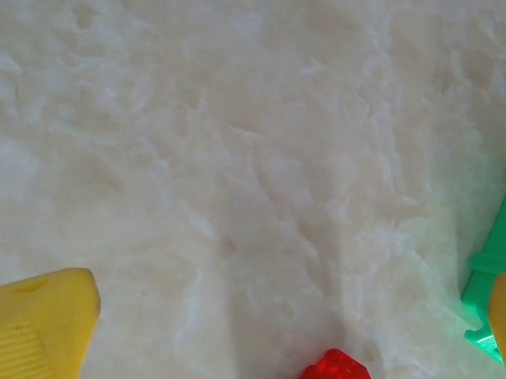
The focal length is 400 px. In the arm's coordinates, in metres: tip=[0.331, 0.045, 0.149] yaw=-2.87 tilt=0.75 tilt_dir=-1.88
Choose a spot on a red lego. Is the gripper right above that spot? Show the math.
Red lego: at (335, 369)
Where the gripper would land: (176, 243)
Error right in the picture ≈ 0.090 m
Error up in the picture ≈ -0.072 m
Picture right, in the arm's axes = (cos(yaw), sin(yaw)) = (cos(-2.87), sin(-2.87)) = (-0.963, -0.268)
Picture up, in the arm's axes = (-sin(yaw), cos(yaw)) = (0.268, -0.963)
Move = error right × picture right + error up × picture up = 0.090 × (-0.963, -0.268) + (-0.072) × (0.268, -0.963) = (-0.106, 0.045) m
Goal = tip + move = (0.331, 0.045) + (-0.106, 0.045) = (0.225, 0.090) m
Distance to move = √((-0.106)² + 0.045²) = 0.115 m
Lined up (within 0.02 m)? 0.115 ≥ 0.02, so no
